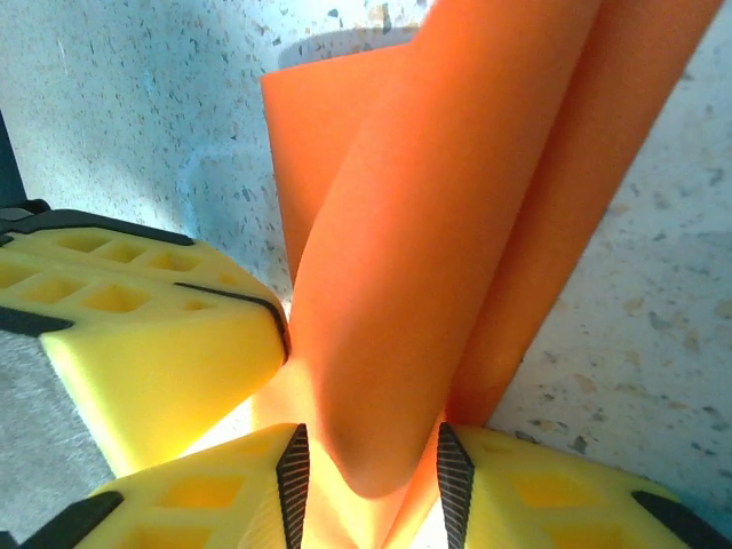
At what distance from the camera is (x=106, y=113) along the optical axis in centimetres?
20.9

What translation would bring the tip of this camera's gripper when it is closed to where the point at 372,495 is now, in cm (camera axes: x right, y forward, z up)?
(0.0, 0.8, -1.5)

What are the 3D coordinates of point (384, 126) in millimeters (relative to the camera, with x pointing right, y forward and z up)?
(3, 69, 23)

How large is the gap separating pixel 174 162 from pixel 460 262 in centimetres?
13.4

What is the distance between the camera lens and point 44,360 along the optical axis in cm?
7.2

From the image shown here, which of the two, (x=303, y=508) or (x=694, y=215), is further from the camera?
(x=303, y=508)

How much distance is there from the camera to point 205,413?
8.7cm

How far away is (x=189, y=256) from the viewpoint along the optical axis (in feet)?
0.351

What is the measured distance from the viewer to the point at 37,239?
101mm

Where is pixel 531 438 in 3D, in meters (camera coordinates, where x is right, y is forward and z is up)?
(0.029, 0.079, -0.028)

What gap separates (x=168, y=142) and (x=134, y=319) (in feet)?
0.353

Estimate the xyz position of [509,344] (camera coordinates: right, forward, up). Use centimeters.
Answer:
(2.4, 7.5, -1.1)

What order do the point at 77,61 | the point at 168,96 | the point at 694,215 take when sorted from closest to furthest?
the point at 694,215, the point at 168,96, the point at 77,61

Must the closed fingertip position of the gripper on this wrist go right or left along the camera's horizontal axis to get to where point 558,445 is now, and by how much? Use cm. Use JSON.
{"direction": "right", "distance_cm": 3.1}

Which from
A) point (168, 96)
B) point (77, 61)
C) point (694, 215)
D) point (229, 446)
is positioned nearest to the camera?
point (694, 215)

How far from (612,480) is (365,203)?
0.056 metres

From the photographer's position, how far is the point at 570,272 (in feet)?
0.215

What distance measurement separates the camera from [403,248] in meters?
0.072

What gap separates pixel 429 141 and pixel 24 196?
0.676m

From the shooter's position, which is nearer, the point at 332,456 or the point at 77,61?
the point at 332,456

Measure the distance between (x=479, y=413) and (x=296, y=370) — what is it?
0.041 metres

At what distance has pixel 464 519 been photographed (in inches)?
2.87

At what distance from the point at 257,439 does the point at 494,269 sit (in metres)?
0.051

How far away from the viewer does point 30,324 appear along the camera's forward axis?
2.87 inches

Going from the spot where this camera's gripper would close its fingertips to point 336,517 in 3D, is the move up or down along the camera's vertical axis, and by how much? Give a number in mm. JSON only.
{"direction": "down", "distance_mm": 29}

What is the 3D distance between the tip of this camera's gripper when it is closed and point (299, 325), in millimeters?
30

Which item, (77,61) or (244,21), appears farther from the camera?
(77,61)
